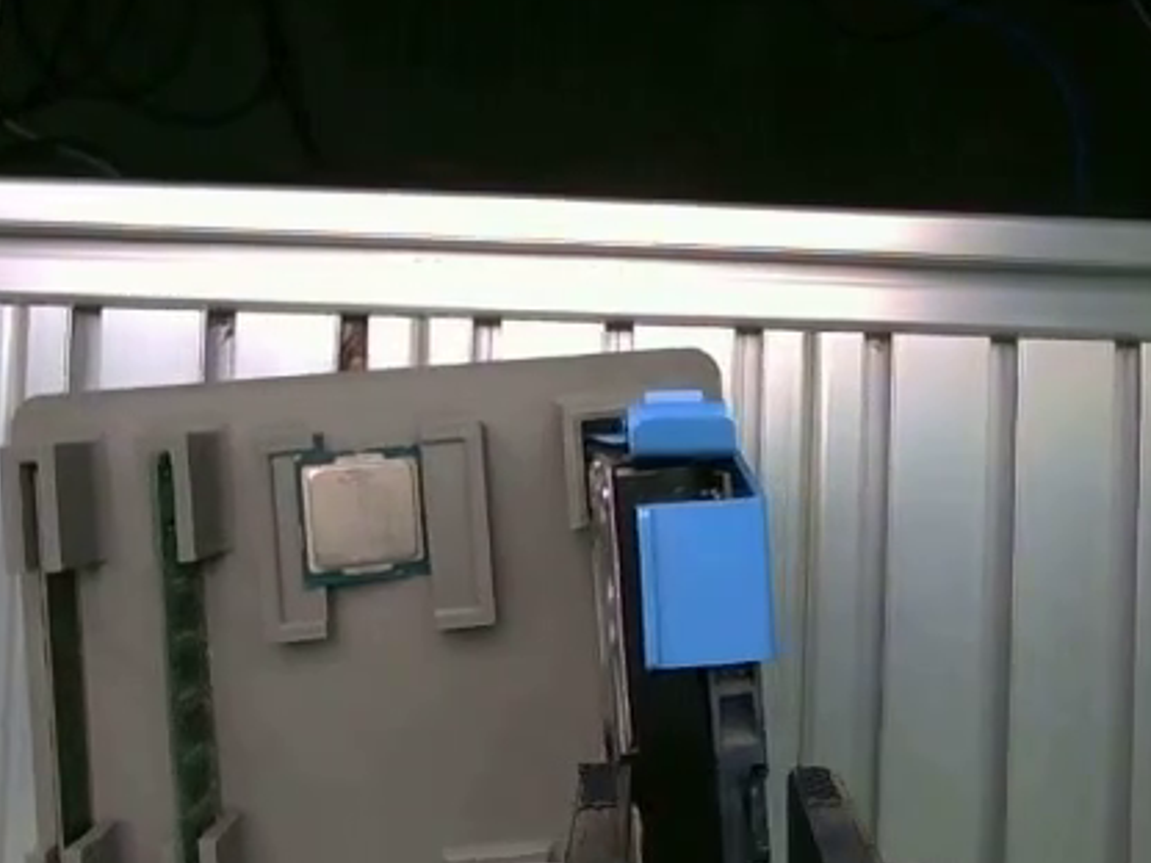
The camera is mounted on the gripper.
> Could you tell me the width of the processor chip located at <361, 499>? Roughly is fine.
Close to 3 cm.
